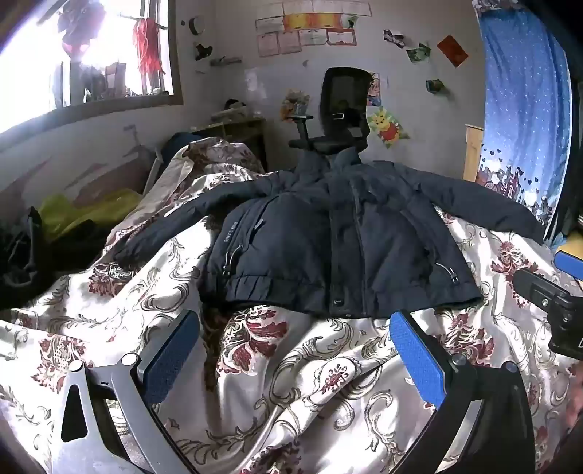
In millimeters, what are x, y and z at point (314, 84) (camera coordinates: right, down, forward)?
(218, -1565, 1759)

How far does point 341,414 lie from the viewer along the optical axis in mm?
194

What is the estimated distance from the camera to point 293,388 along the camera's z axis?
0.775 ft

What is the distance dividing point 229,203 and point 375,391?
479 mm

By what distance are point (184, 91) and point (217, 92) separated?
60.6 centimetres

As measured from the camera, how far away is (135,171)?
86.4 cm

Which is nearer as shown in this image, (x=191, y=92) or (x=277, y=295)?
(x=277, y=295)

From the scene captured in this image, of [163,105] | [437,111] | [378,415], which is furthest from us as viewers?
[437,111]

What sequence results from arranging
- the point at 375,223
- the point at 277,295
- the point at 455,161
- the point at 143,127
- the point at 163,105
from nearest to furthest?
the point at 277,295 → the point at 375,223 → the point at 143,127 → the point at 163,105 → the point at 455,161

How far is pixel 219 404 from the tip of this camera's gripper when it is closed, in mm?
162

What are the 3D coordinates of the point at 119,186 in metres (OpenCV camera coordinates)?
(-0.792, -0.271, 0.774)

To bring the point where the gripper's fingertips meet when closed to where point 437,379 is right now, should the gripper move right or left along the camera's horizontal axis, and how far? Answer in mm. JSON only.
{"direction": "right", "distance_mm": 52}

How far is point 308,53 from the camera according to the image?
5.153ft

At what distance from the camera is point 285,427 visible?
0.18 metres

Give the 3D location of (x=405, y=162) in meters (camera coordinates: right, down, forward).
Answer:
(1.224, -0.900, 2.079)

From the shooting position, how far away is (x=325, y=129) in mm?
1217

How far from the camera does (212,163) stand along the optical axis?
2.781ft

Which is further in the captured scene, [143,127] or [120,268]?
[143,127]

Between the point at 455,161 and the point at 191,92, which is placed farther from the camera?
the point at 455,161

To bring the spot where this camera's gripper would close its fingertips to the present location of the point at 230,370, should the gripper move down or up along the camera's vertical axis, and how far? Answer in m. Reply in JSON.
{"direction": "down", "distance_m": 0.104}

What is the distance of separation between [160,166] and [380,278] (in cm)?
110.1

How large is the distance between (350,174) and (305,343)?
55.6 cm

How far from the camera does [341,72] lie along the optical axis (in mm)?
997

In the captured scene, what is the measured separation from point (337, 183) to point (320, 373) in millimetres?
492

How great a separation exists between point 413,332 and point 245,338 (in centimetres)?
22.3

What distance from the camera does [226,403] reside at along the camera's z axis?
0.19 metres

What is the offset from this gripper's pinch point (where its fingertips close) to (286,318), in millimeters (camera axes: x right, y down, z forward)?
(-8, 66, 170)
